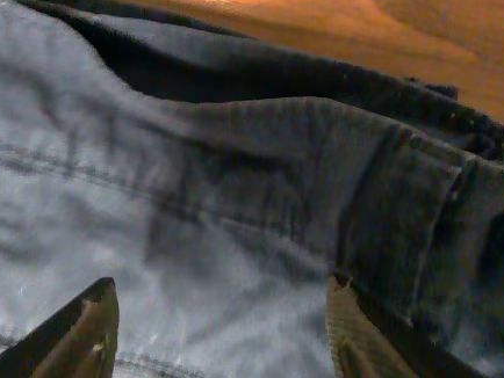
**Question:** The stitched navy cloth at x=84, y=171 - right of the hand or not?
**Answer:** No

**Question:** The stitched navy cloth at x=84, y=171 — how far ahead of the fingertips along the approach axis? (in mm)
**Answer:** 30 mm

